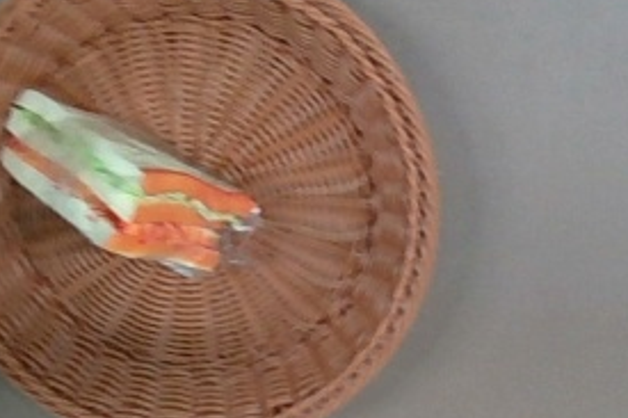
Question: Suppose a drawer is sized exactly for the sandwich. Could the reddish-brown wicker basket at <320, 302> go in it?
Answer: No

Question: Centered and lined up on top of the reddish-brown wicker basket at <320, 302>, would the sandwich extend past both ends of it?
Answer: No

